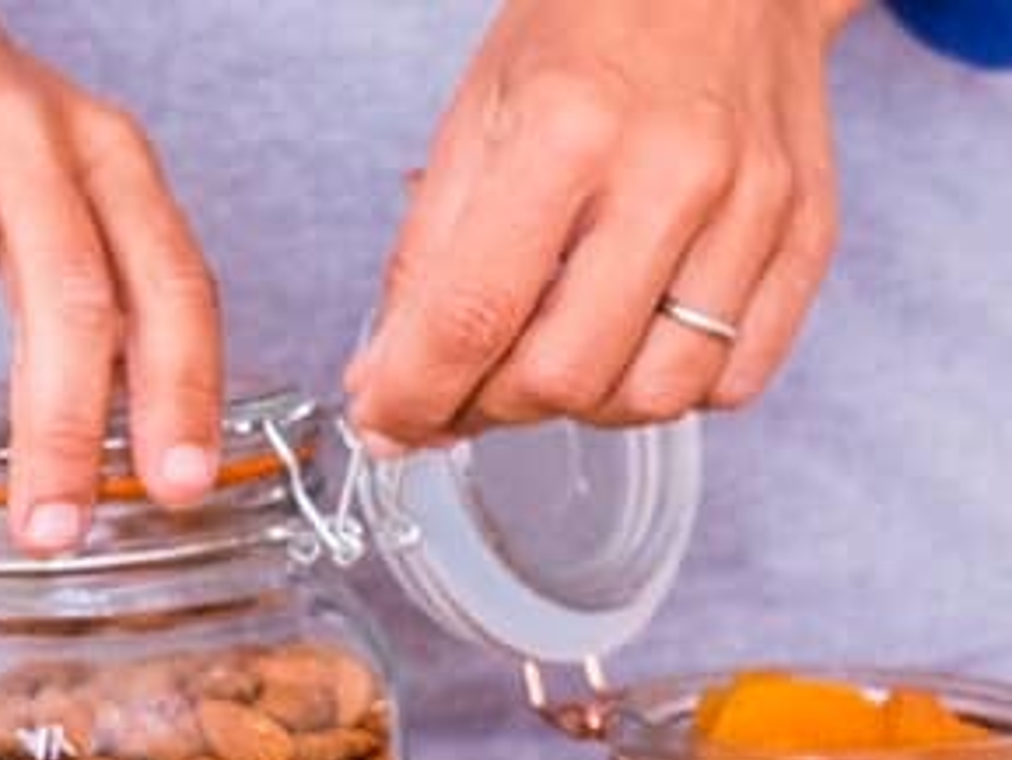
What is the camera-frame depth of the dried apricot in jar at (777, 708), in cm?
122.9
